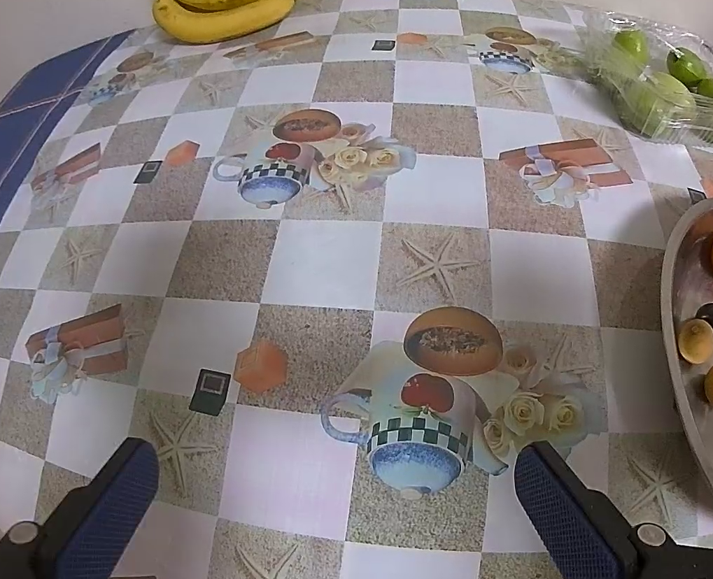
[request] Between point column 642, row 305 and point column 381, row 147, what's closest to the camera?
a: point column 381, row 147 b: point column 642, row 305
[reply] b
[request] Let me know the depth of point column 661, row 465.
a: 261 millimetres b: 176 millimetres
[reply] b
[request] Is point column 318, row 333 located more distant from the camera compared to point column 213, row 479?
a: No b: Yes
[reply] b
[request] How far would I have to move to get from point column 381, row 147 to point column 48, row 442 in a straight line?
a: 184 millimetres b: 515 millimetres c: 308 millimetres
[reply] c
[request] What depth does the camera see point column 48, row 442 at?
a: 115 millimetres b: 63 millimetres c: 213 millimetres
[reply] c
